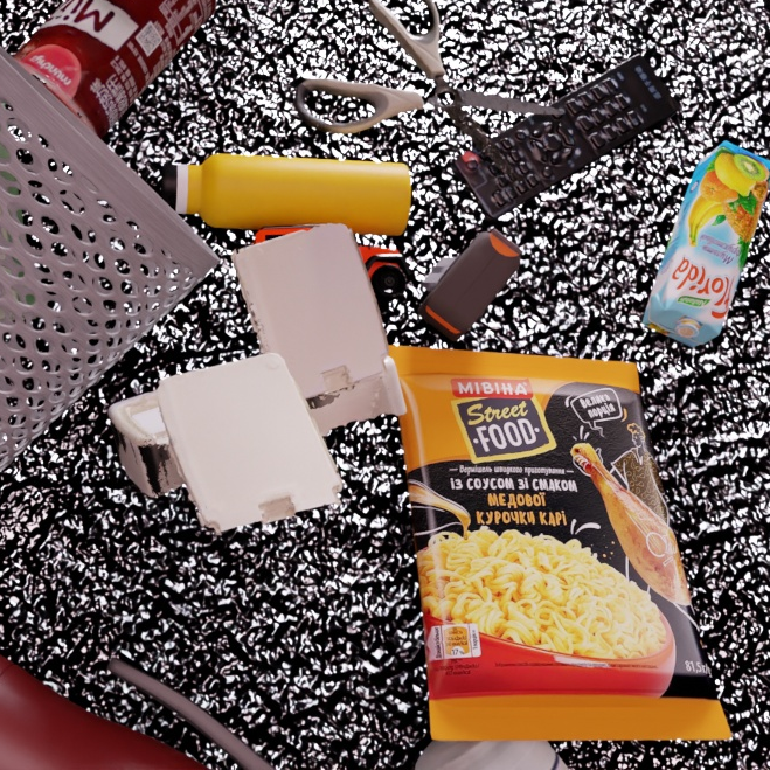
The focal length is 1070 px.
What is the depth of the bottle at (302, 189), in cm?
63.1
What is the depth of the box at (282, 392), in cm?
51.7
